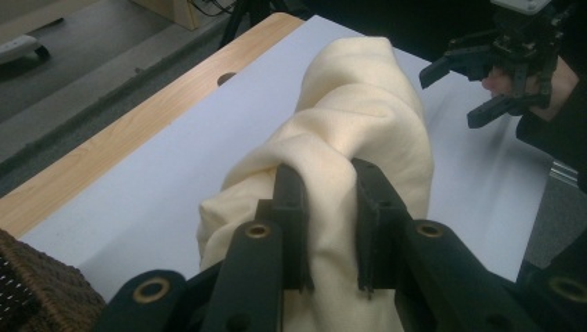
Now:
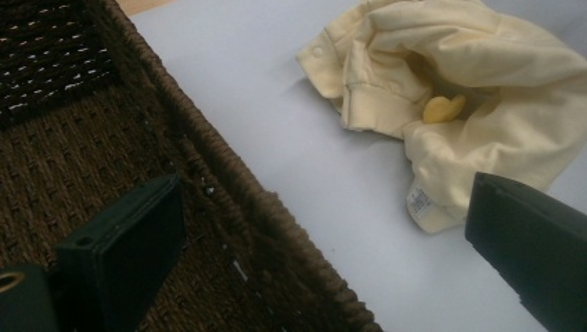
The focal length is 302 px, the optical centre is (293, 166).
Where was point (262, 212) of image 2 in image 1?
on the gripper
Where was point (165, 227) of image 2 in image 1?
on the gripper
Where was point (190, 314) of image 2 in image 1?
out of view
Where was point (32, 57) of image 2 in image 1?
out of view
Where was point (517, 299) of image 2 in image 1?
out of view
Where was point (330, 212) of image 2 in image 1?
out of view
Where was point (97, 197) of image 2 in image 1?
out of view
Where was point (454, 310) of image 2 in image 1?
out of view
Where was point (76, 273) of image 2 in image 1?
on the gripper
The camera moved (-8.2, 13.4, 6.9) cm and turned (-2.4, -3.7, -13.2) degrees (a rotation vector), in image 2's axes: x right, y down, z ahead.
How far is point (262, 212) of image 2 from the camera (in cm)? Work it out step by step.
Match in image 1: it moves with the camera, so can't triangulate
Estimated depth ≈ 11.4 cm
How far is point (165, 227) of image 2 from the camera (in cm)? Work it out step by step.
Match in image 1: it moves with the camera, so can't triangulate
Estimated depth ≈ 7.9 cm
